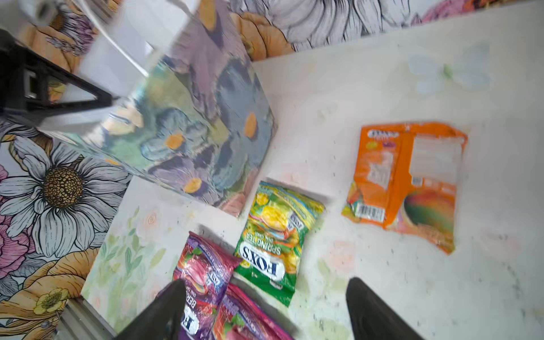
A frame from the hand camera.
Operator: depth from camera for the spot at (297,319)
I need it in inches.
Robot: 11.0 in
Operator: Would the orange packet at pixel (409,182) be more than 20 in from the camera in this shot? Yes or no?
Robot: No
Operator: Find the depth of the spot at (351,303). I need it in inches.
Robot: 3.4 in
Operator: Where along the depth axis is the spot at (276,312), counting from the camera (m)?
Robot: 0.296 m
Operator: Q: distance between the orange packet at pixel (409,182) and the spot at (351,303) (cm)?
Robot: 23.0 cm
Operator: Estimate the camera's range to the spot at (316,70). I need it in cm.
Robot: 42.9 cm
